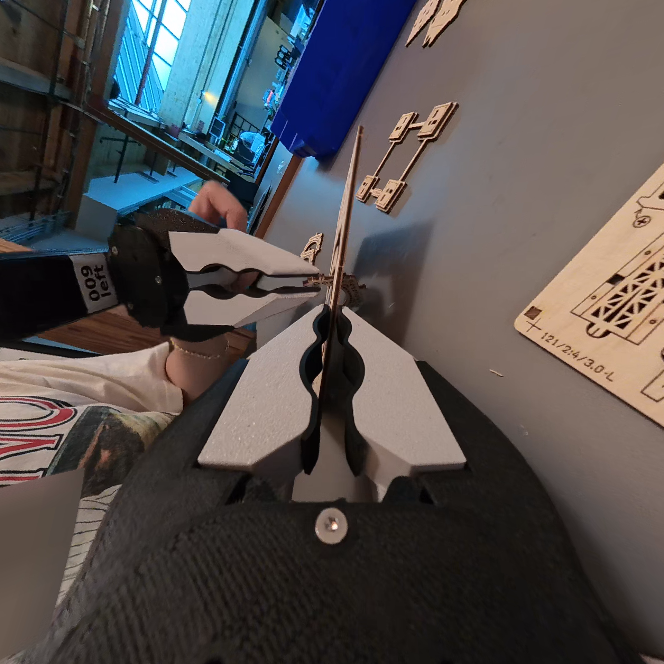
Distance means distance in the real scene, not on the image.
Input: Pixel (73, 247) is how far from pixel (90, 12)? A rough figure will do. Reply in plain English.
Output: It comes to 292 centimetres.
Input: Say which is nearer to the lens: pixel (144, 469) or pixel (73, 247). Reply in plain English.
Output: Pixel (144, 469) is closest.
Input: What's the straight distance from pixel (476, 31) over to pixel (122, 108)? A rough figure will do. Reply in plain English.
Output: That's roughly 631 centimetres.
